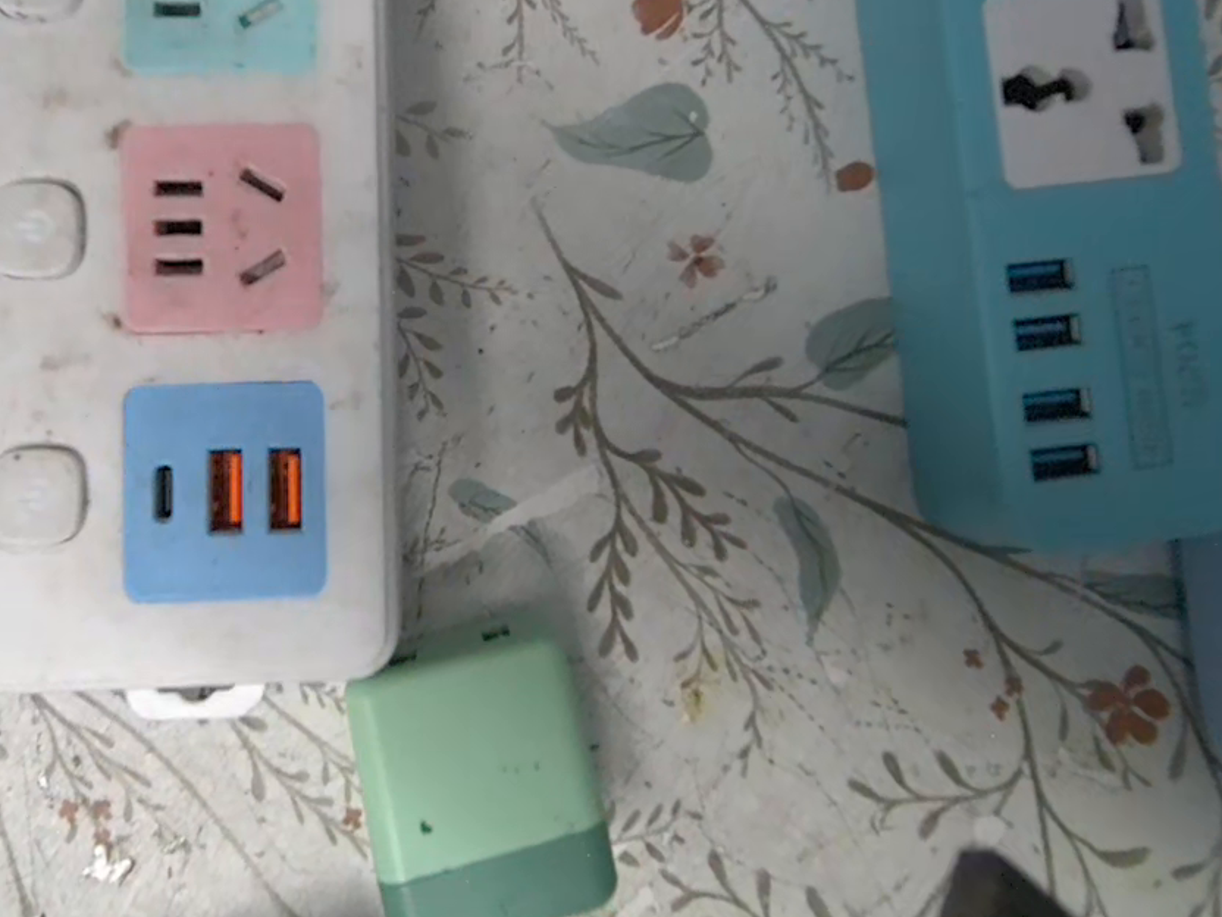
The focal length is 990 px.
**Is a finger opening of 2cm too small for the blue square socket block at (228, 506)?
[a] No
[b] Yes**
b

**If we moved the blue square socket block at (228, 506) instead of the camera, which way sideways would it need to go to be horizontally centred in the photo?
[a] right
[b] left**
a

